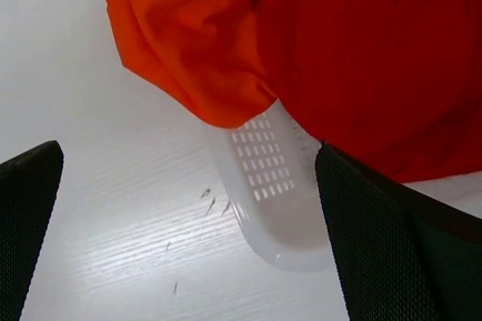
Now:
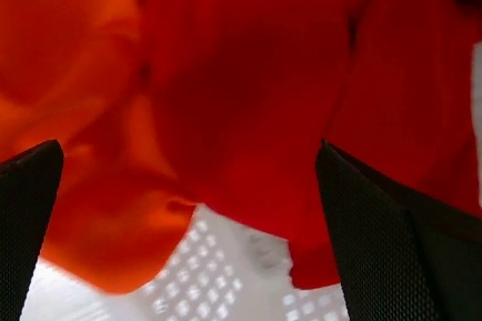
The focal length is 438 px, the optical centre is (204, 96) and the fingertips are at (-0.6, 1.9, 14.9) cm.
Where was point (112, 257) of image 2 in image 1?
[219, 99]
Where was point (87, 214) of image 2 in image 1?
[208, 69]
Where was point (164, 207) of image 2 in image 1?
[255, 86]
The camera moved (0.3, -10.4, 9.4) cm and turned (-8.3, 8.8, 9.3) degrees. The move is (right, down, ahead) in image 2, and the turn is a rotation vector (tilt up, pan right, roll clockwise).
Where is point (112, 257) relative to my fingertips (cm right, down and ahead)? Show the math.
Match in image 1: (219, 99)
Lens distortion: small
With the camera's turn undone = (219, 99) rotated by (8.3, -8.8, -9.3) degrees = (147, 38)
Parallax in y = 38 - 257 = -219 px
Pixels from centre = 38 - 96 = -58 px
Depth = (focal length * move down - pixels from centre * move ahead) / parallax = (438 * (-10.4) - (-58) * 9.4) / (-219) = (-4555.2 - (-545.2)) / (-219) = -4010 / (-219) = 18.3 cm
Right of the camera = (x - centre x) * depth / focal length = (112 - 204) * 18.3 / 438 = -3.8 cm
Down from the camera = (y - centre y) * depth / focal length = (257 - 96) * 18.3 / 438 = 6.7 cm
Offset = (right, down, depth) - fingertips = (-3.8, 6.7, 18.3) - (-0.6, 1.9, 14.9) = (-3.2, 4.8, 3.4) cm
Would the fingertips close on that exact spot? no
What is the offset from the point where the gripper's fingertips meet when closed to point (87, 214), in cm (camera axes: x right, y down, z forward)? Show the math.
Match in image 1: (208, 69)
Lens distortion: small
With the camera's turn undone = (208, 69) rotated by (8.3, -8.8, -9.3) degrees = (130, 9)
Parallax in y = 9 - 214 = -205 px
Pixels from centre = 9 - 96 = -87 px
Depth = (focal length * move down - pixels from centre * move ahead) / parallax = (438 * (-10.4) - (-87) * 9.4) / (-205) = (-4555.2 - (-817.8)) / (-205) = -3737.4 / (-205) = 18.2 cm
Right of the camera = (x - centre x) * depth / focal length = (87 - 204) * 18.2 / 438 = -4.9 cm
Down from the camera = (y - centre y) * depth / focal length = (214 - 96) * 18.2 / 438 = 4.9 cm
Offset = (right, down, depth) - fingertips = (-4.9, 4.9, 18.2) - (-0.6, 1.9, 14.9) = (-4.3, 3.0, 3.3) cm
Would the fingertips close on that exact spot? no
